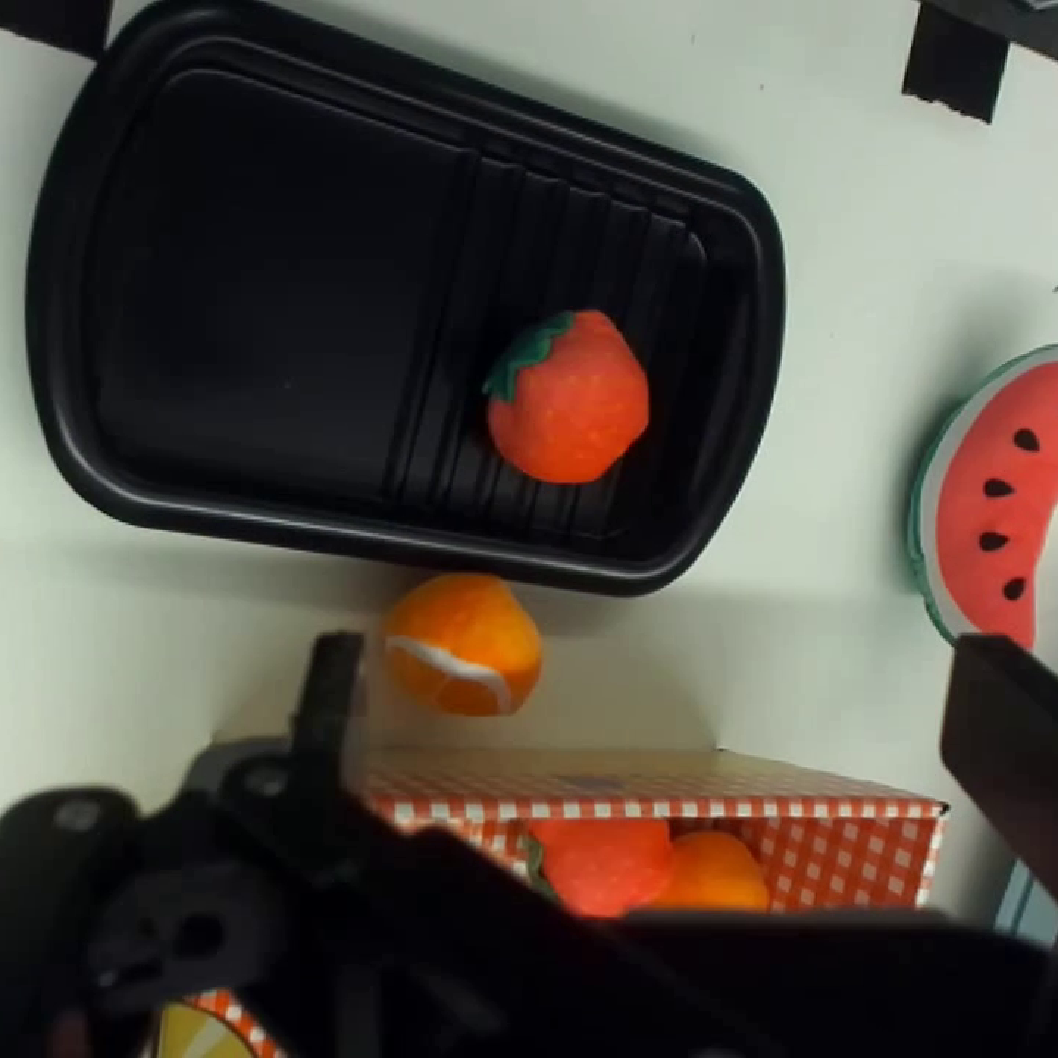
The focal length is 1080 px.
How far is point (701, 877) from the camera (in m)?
0.404
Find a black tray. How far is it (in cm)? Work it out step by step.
Position in the image: (265, 325)
Opposite edges: (29, 238), (781, 349)
Size in pixels = sqrt((781 - 29)^2 + (349 - 238)^2) = 760 px
Actual size ≈ 25.4 cm
Depth = focal length * actual size / size in pixels = 1080 * 25.4 / 760 = 36.1 cm
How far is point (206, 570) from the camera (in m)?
0.361
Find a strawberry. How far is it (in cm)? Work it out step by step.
Position in the image: (570, 398)
Opposite edges: (506, 462), (626, 341)
Size in pixels = sqrt((626 - 506)^2 + (462 - 341)^2) = 170 px
Actual size ≈ 5.5 cm
Depth = focal length * actual size / size in pixels = 1080 * 5.5 / 170 = 34.9 cm
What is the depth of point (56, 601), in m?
0.344
